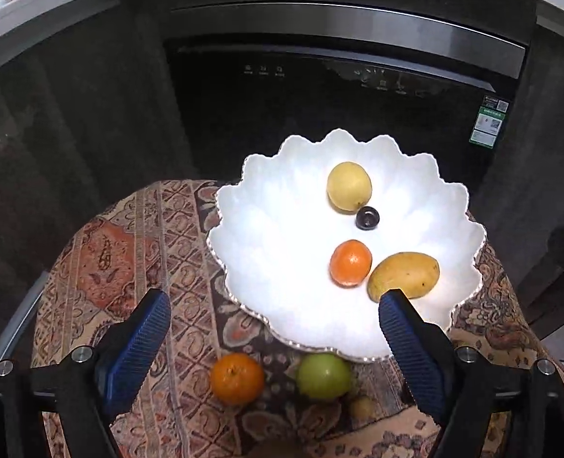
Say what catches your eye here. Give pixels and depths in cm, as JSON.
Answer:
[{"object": "mango", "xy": [404, 276], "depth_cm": 27.9}, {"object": "green apple", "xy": [324, 375], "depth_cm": 22.7}, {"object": "dark round fruit", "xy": [366, 217], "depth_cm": 34.5}, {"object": "yellow lemon-like fruit", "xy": [349, 187], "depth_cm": 34.3}, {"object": "white scalloped bowl", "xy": [278, 231], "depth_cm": 35.5}]

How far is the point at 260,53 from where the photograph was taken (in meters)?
0.42

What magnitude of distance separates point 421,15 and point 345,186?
0.26 m

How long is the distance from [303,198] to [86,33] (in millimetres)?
434

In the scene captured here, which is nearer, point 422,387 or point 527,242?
point 422,387

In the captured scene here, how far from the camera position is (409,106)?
0.40 meters

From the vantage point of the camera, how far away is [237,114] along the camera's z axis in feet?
1.75

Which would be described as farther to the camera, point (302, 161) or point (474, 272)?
point (302, 161)

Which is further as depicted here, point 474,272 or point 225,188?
point 225,188

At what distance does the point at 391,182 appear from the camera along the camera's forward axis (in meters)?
0.37

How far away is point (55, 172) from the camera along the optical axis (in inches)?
15.02

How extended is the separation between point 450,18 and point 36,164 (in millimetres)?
618

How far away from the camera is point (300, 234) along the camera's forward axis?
35.9cm

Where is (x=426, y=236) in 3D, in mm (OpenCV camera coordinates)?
(170, 11, 330)

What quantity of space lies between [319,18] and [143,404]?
511mm

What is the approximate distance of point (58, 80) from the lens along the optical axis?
1.077ft

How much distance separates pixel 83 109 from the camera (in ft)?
1.30

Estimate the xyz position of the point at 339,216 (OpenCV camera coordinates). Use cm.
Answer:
(7.1, -1.6, 37.3)
